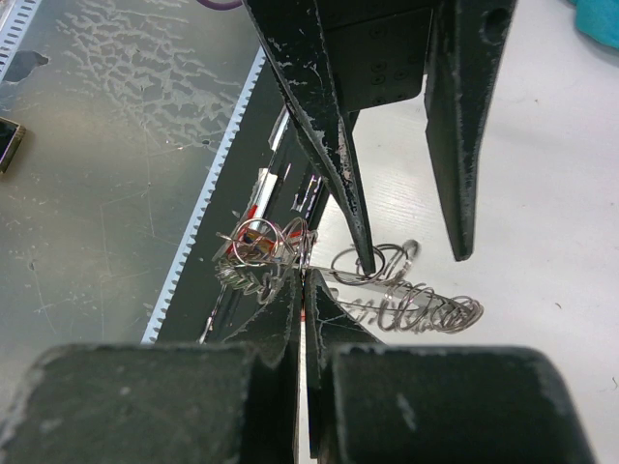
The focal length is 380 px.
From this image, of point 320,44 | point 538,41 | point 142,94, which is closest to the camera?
point 320,44

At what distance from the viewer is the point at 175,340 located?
40.3 centimetres

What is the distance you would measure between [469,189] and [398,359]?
0.364 feet

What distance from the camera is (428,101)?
0.149 metres

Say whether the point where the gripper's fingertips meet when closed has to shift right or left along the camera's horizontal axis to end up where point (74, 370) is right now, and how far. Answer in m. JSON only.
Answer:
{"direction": "left", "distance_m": 0.019}

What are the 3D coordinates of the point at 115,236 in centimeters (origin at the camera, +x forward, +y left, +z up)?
(43.6, 22.5, -0.4)

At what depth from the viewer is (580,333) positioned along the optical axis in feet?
1.150

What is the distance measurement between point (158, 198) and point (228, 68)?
17.9 cm

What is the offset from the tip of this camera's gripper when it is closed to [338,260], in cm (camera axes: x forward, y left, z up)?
(24.8, -3.2, -1.2)

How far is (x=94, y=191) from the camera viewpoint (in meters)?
0.451

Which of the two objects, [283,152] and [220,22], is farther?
[220,22]

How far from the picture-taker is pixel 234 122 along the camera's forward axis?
0.441m

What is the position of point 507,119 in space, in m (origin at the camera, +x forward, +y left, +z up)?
(0.398, -0.210, 0.121)

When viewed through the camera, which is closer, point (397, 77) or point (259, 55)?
point (397, 77)

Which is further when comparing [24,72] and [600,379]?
[24,72]

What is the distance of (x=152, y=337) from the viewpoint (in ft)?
1.338

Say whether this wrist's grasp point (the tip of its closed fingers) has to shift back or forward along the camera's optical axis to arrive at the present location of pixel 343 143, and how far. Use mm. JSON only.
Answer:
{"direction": "back", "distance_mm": 22}

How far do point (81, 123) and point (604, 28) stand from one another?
598mm

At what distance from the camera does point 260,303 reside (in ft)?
1.302

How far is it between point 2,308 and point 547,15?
706mm

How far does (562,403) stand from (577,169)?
0.434 metres

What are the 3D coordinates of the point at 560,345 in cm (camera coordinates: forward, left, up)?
(35.1, -23.6, -10.6)

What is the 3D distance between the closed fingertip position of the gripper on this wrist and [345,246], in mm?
252

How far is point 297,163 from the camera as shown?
42.1 cm

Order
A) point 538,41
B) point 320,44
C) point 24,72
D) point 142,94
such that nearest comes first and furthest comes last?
point 320,44
point 538,41
point 142,94
point 24,72

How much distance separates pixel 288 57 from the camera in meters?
0.113

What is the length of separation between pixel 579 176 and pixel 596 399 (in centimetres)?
21.2
